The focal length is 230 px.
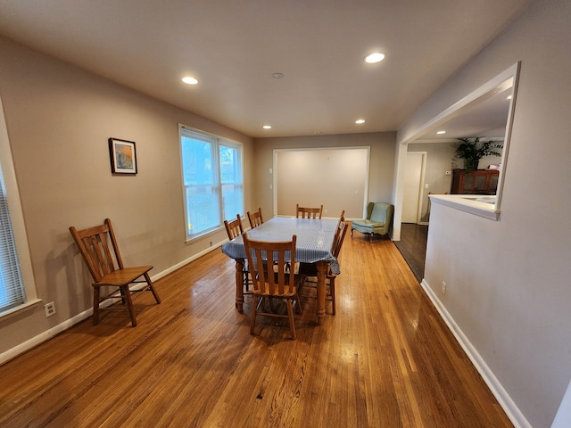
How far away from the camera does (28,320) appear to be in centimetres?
182

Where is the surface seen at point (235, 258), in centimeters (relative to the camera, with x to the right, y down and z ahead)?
(-50, 44, 229)

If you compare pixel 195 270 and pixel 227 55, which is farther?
pixel 195 270

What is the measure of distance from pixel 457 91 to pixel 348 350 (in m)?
2.49

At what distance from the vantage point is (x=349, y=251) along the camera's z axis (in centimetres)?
434

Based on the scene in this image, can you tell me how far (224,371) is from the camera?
1.66 m

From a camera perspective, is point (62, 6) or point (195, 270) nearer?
point (62, 6)

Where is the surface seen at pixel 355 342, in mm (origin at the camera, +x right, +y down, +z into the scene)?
(588, 1082, 1943)

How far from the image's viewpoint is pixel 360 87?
253 centimetres

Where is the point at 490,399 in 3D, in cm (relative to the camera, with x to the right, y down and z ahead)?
(127, 115, 143)

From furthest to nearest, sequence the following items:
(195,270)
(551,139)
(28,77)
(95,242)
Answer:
1. (195,270)
2. (95,242)
3. (28,77)
4. (551,139)

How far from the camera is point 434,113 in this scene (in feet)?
8.74

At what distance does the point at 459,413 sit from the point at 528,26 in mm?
2251

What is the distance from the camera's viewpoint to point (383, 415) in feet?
4.41

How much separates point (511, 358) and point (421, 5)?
2.11 metres

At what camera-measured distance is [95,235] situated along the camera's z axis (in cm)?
226

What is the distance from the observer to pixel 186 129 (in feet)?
11.5

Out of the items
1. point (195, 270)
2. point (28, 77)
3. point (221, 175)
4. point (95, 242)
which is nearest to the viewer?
point (28, 77)

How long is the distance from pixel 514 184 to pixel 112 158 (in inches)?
133

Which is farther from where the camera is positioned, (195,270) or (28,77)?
(195,270)

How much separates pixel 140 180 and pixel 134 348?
1835 millimetres

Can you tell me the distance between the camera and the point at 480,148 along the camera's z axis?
18.3ft

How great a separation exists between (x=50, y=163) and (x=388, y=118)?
4.34m
